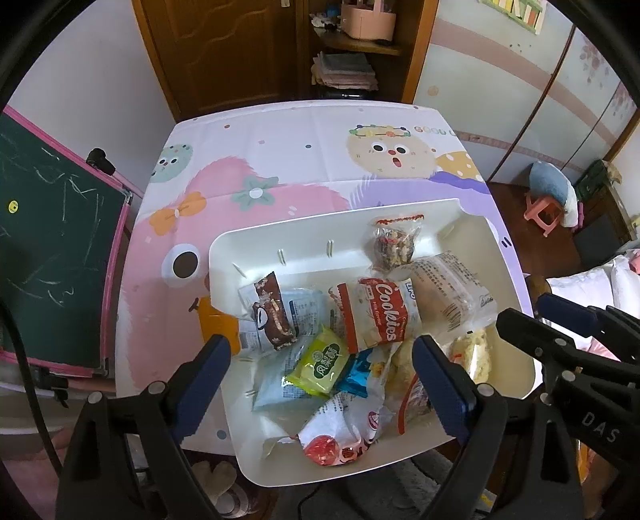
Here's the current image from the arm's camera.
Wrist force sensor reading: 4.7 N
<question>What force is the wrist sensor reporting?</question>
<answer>4.7 N</answer>
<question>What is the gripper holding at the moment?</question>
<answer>Nothing, its jaws are empty</answer>
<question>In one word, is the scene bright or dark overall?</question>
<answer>Bright</answer>
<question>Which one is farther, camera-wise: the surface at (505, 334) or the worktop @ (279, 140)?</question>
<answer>worktop @ (279, 140)</answer>
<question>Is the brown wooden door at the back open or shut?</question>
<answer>It looks shut</answer>
